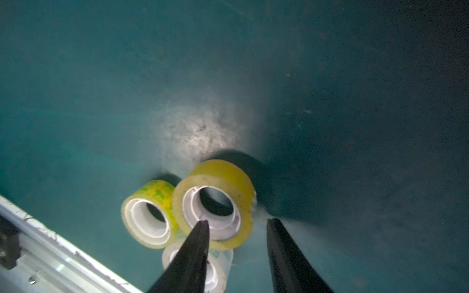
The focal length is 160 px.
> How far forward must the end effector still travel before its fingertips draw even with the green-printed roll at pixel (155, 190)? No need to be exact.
2 centimeters
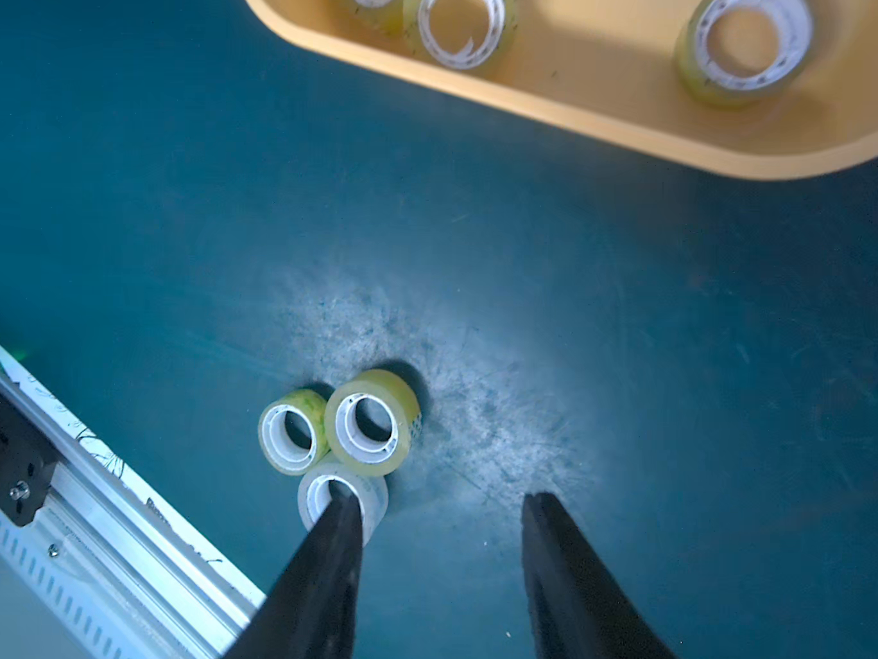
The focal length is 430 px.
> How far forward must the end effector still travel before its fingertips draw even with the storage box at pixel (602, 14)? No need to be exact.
15 centimeters
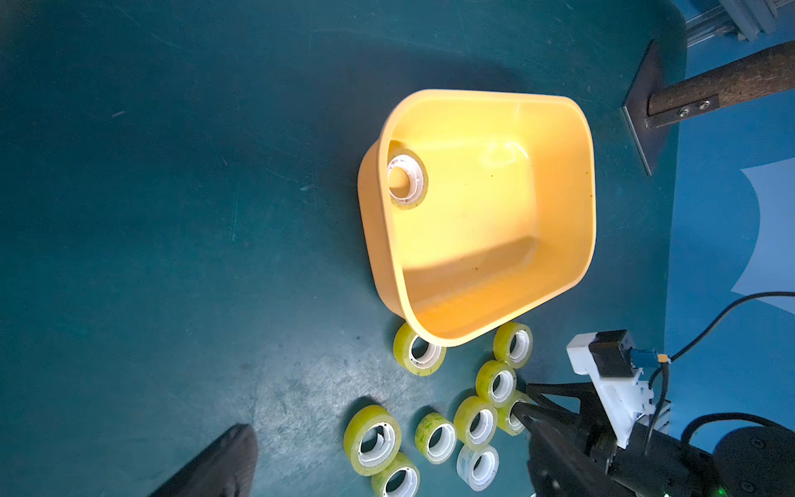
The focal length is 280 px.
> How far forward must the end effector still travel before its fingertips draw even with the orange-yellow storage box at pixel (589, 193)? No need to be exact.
22 centimeters
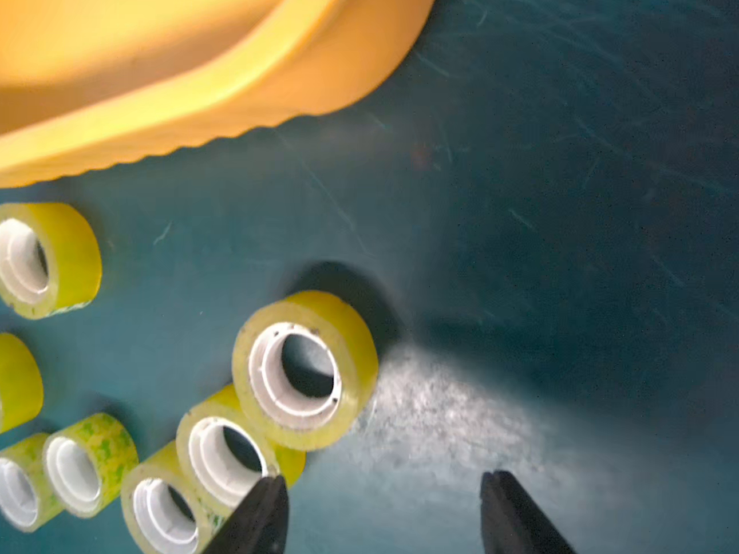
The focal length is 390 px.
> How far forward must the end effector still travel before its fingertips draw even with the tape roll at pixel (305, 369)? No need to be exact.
6 centimeters
